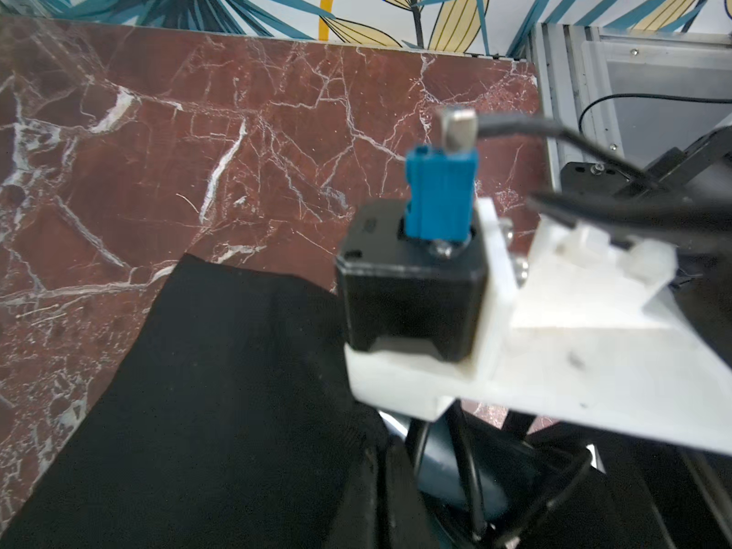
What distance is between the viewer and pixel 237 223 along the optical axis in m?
0.335

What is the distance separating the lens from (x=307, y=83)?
15.29 inches

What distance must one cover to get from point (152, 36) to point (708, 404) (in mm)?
583

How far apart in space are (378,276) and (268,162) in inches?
13.26

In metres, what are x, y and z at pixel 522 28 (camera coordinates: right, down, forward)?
(0.220, -0.325, 0.422)

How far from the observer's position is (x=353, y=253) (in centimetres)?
6.6

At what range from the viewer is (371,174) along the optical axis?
1.154ft

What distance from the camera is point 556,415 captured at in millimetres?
65

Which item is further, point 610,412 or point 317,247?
point 317,247

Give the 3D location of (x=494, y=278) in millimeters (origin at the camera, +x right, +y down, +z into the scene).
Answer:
(25, 1, 59)

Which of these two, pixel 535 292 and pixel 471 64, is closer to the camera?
pixel 535 292

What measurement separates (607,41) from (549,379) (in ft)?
1.799

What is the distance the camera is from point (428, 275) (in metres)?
0.061

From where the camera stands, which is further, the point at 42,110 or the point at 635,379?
the point at 42,110

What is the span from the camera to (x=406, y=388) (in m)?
0.077

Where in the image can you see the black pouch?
(207,404)

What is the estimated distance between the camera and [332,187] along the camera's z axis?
0.347 m

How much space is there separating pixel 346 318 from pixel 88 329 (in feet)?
1.148
